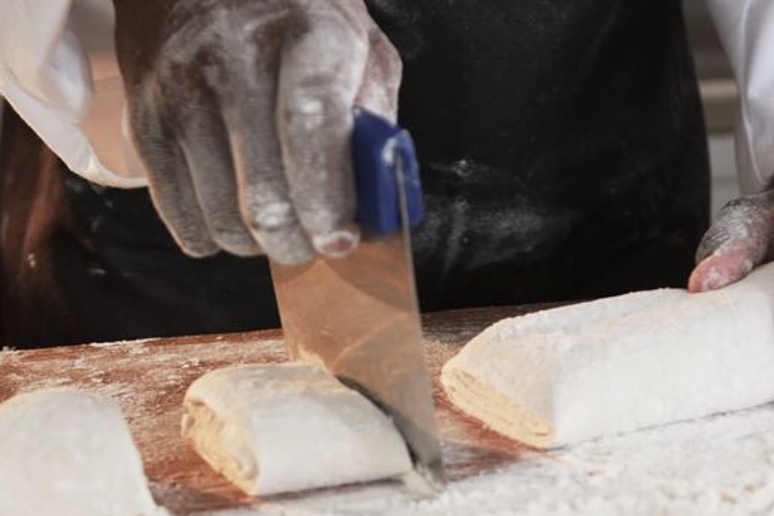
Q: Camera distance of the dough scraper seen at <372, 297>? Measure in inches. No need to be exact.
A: 38 inches.
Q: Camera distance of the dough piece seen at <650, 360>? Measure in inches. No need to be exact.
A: 40 inches.
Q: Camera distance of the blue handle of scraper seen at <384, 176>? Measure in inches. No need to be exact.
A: 36 inches.
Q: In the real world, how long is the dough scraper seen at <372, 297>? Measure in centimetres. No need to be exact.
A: 16 centimetres.
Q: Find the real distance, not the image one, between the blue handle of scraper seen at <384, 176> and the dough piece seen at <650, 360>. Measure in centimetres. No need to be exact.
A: 18 centimetres.
